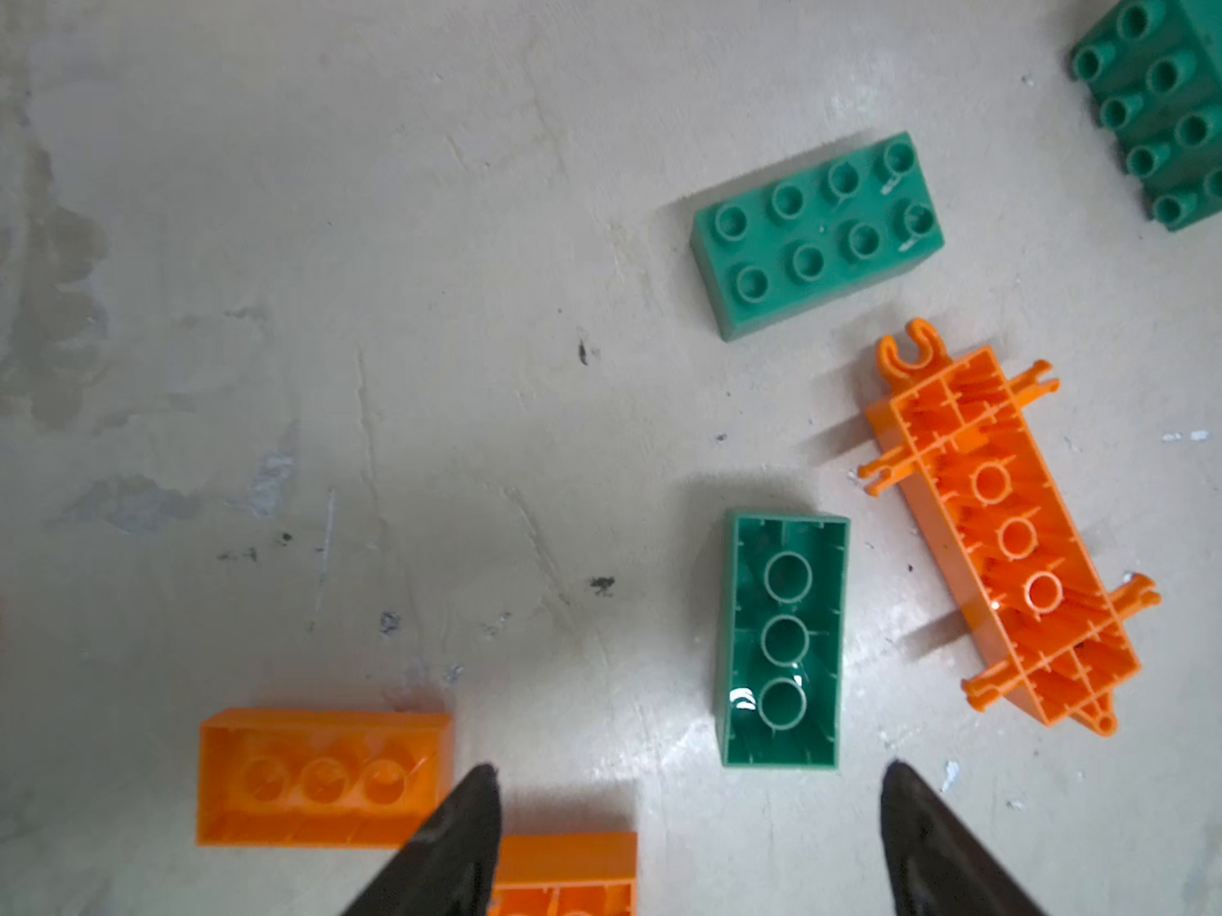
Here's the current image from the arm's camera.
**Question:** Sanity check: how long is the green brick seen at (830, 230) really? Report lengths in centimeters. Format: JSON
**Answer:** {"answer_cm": 6.6}

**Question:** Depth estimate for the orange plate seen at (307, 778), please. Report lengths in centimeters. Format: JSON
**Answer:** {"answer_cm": 15.1}

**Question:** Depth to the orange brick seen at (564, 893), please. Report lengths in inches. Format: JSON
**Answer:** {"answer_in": 5.8}

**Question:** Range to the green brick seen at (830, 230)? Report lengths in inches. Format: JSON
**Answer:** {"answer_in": 5.9}

